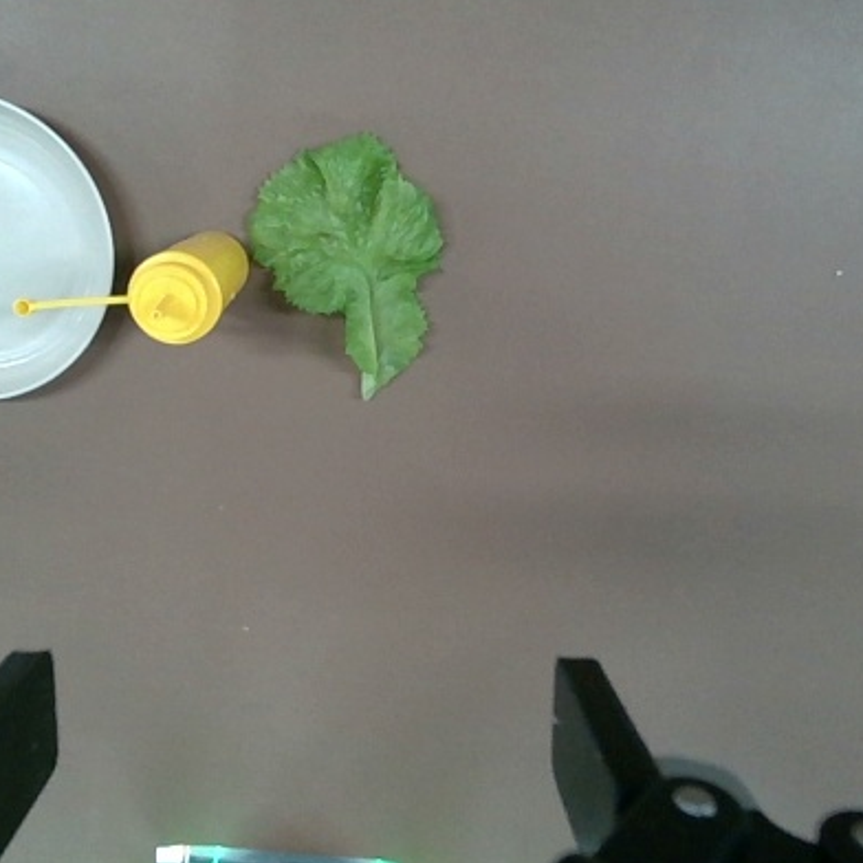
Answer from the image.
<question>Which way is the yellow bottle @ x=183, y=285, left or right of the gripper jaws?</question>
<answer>left</answer>
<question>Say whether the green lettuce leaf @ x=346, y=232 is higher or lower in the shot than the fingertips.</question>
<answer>higher</answer>
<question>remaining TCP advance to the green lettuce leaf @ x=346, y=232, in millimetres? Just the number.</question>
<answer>404</answer>
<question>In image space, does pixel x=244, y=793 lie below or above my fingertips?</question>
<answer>below</answer>
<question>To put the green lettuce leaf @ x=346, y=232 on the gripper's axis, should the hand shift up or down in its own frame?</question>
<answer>up</answer>
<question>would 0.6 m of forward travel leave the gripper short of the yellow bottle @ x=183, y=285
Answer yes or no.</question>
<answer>no</answer>
